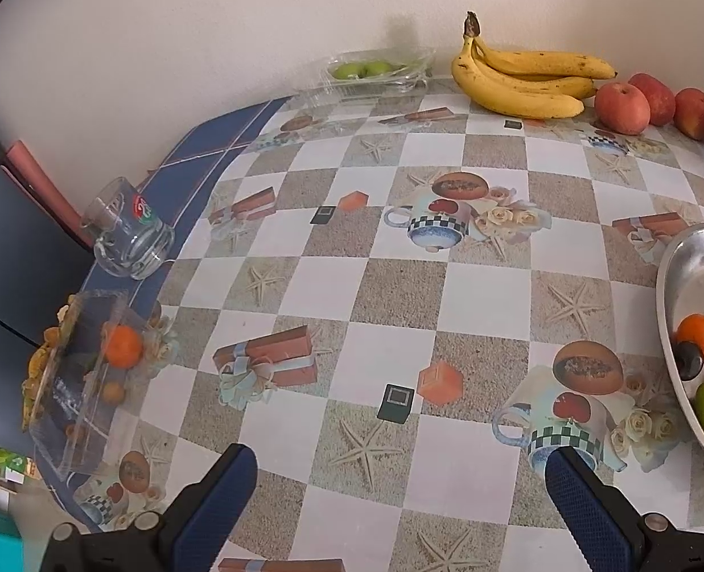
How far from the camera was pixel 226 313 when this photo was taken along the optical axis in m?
0.313

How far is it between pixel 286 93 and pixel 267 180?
0.291 metres

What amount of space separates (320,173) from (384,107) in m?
0.159

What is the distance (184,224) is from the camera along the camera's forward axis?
0.431 m

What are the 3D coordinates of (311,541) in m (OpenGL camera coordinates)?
(-0.032, -0.161, -0.181)

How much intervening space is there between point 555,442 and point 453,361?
0.088 metres

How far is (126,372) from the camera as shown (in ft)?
1.024

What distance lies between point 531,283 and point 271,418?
0.220m

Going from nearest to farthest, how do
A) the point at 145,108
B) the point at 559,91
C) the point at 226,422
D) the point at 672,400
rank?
the point at 672,400
the point at 226,422
the point at 559,91
the point at 145,108

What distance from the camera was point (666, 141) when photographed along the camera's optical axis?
28.6cm

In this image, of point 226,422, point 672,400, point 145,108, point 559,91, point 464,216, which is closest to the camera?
point 672,400

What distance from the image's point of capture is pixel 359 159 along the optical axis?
37.8 centimetres

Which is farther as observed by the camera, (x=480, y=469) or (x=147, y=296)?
(x=147, y=296)

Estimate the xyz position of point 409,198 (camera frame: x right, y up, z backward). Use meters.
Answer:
(0.052, 0.084, -0.323)

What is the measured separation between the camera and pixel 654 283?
0.669ft

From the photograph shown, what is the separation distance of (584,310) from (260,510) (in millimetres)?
276

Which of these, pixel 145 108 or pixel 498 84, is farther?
pixel 145 108

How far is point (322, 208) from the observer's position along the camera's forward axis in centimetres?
35.0

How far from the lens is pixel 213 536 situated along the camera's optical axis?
70 mm

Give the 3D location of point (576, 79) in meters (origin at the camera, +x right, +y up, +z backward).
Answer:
(0.271, 0.287, -0.328)

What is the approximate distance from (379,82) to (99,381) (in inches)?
18.09

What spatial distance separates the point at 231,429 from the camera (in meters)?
0.245

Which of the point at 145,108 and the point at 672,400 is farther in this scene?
the point at 145,108
